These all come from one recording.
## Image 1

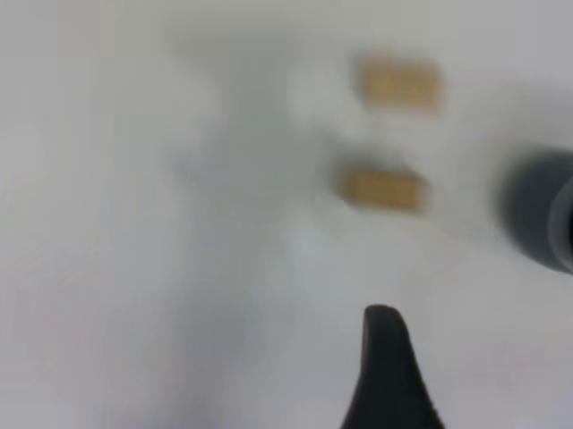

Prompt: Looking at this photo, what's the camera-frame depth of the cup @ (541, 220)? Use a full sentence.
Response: In camera coordinates, the cup @ (541, 220) has a depth of 455 mm.

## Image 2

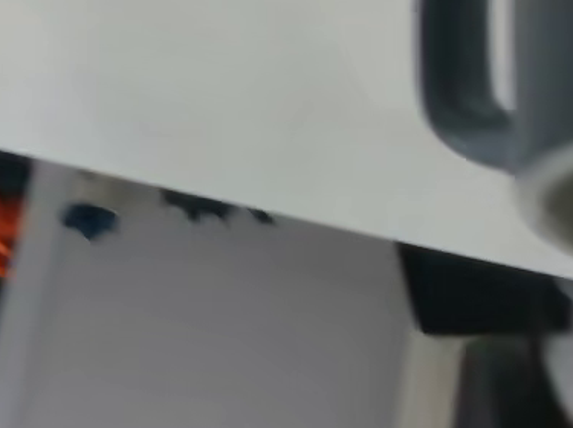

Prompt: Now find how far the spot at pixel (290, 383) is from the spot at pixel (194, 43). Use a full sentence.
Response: In the real scene, the spot at pixel (194, 43) and the spot at pixel (290, 383) are separated by 1220 mm, point to point.

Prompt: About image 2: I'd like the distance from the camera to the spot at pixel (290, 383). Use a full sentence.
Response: The spot at pixel (290, 383) has a depth from the camera of 1536 mm.

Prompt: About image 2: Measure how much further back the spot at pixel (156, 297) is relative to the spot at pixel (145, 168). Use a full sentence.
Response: The front-to-back separation from the spot at pixel (145, 168) back to the spot at pixel (156, 297) is 922 mm.

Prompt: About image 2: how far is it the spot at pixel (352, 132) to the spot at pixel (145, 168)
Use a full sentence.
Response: The distance of the spot at pixel (352, 132) from the spot at pixel (145, 168) is about 246 mm.

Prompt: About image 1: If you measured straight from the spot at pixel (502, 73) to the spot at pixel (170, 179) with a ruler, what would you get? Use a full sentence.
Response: Between the spot at pixel (502, 73) and the spot at pixel (170, 179), the distance is 295 mm.

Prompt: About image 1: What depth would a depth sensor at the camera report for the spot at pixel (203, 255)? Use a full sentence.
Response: From the lens, the spot at pixel (203, 255) is about 488 mm away.

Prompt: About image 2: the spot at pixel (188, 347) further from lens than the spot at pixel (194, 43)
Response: yep

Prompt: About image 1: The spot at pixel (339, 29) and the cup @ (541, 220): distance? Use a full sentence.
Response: In the real scene, the spot at pixel (339, 29) and the cup @ (541, 220) are separated by 229 mm, point to point.

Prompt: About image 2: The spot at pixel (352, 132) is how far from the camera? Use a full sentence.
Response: The range from the camera to the spot at pixel (352, 132) is 442 mm.

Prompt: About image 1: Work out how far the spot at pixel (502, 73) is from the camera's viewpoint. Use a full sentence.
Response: The distance from the camera to the spot at pixel (502, 73) is 465 mm.

